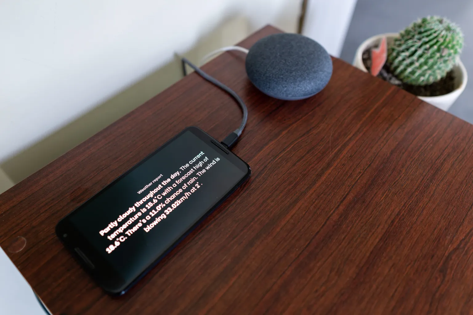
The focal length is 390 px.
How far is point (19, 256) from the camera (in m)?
0.295
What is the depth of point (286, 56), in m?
0.378
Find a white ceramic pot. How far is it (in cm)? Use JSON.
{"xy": [431, 100], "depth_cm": 47.8}
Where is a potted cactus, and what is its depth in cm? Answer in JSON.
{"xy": [419, 60], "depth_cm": 48.1}
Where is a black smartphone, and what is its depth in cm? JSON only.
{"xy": [151, 209], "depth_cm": 31.3}
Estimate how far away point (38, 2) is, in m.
0.306
